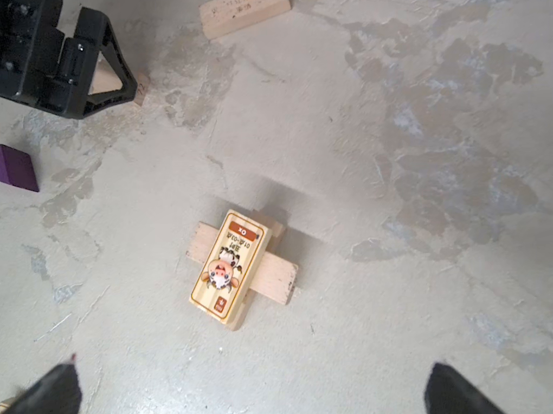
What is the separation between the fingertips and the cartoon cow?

13.2 cm

